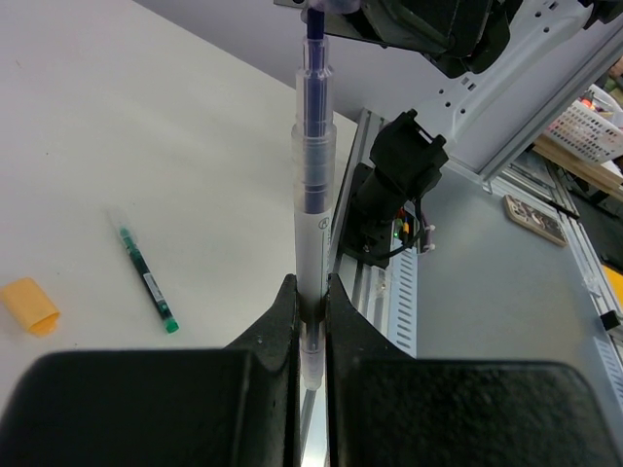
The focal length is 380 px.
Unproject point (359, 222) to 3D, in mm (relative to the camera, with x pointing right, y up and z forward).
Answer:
(57, 18, 514)

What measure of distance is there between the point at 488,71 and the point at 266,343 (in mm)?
430

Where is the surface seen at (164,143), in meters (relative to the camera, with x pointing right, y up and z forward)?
(-0.187, 0.113, 0.465)

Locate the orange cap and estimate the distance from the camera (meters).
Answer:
(29, 305), 0.278 meters

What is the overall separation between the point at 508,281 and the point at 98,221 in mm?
574

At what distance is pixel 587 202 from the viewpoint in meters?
3.340

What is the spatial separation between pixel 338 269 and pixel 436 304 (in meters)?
0.144

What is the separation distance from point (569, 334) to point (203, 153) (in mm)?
603

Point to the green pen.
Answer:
(148,282)

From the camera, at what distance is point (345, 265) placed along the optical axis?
1.537 ft

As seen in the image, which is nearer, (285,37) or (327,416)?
(327,416)

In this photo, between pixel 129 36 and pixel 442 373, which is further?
pixel 129 36

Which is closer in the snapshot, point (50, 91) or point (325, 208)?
point (325, 208)

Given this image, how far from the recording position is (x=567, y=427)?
0.102 feet

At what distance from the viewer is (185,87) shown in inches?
21.97

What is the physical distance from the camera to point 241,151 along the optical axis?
52.1 centimetres

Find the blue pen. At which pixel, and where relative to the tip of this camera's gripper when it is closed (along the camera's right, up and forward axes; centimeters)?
[315, 88], offset (0.1, 5.0, -6.9)

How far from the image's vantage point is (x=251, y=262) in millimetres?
412

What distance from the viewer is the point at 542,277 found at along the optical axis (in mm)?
657

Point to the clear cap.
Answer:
(313, 204)

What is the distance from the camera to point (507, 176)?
0.868 m
